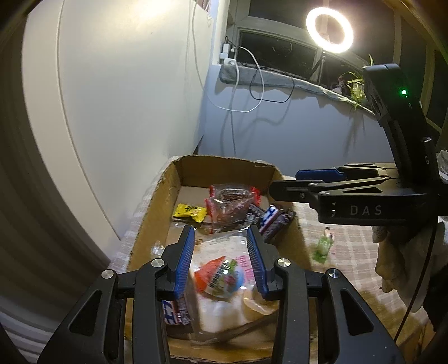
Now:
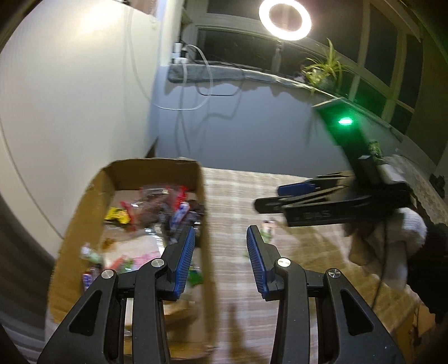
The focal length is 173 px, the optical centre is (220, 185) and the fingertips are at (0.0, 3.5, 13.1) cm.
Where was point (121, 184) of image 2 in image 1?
[187, 180]
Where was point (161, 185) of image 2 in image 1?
[236, 186]
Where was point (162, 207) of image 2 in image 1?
[250, 209]
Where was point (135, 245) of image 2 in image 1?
[223, 247]
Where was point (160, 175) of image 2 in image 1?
[233, 175]
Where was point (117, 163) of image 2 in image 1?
[188, 158]
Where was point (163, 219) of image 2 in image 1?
[251, 220]
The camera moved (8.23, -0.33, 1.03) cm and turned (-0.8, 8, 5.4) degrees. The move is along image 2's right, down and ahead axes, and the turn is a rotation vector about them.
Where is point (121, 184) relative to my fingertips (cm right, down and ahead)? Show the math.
Match in image 1: (187, 180)
Lens distortion: too large to triangulate
Depth by eye ≈ 27.3 cm
Right of the camera ≈ -17.7 cm
Down from the camera ≈ -0.3 cm
From the fingertips = (right, down, depth) − fingertips = (-17.7, -0.3, 27.3) − (0.0, 3.5, 13.1) = (-17.7, -3.8, 14.2) cm
Would closing now pinch that exact spot? no
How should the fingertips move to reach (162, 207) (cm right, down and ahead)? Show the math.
Match in image 1: (250, 209)
Lens distortion: small
With the camera's turn undone = (250, 209) rotated by (0.8, -8, -5.4) degrees = (228, 204)
Disparity in x = 228 − 162 = 66 px
Pixels from centre = 228 − 220 = 8 px
Depth = (focal length × move right − pixels from centre × move ahead) / disparity = (173 × 8.23 − 8 × 1.03) / 66 = (1423.79 − 8.24) / 66 = 1415.55 / 66 = 21.4 cm
Right of the camera ≈ -7.6 cm
Down from the camera ≈ 2.9 cm
From the fingertips = (right, down, depth) − fingertips = (-7.6, 2.9, 21.4) − (0.0, 3.5, 13.1) = (-7.6, -0.6, 8.3) cm
Would closing now pinch that exact spot? no
